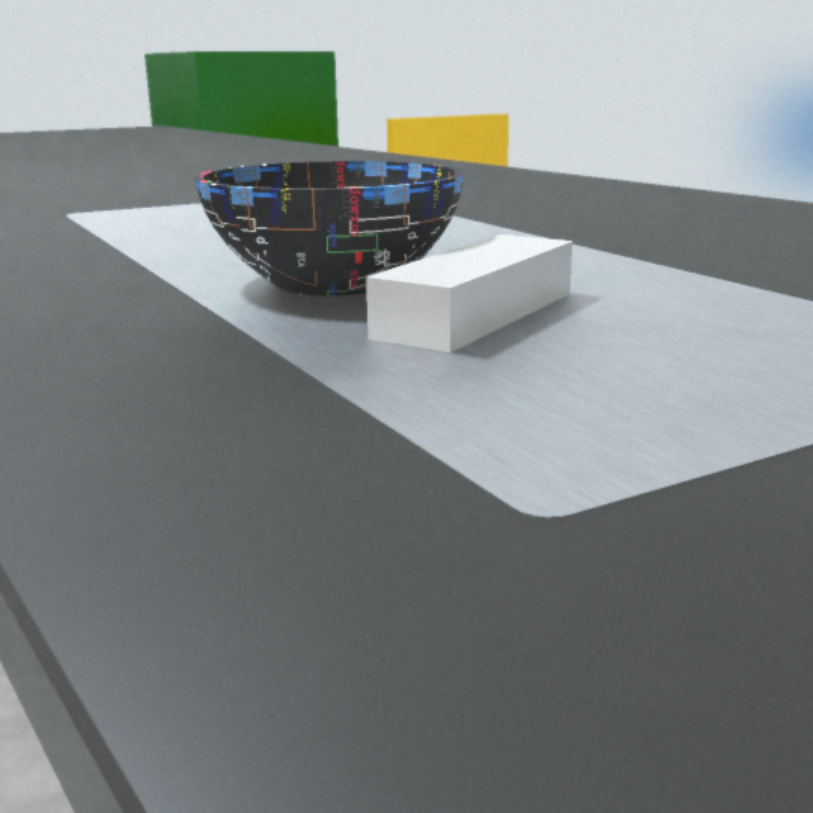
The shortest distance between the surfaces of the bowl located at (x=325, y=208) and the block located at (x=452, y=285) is 1.6 cm.
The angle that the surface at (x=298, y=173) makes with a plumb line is 8°.
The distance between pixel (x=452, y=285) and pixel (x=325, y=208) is 7.2 cm.
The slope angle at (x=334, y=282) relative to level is 42°.
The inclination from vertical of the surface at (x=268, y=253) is 36°.
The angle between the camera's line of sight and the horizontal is 20°.
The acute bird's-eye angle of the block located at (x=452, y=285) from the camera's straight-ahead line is 33°.
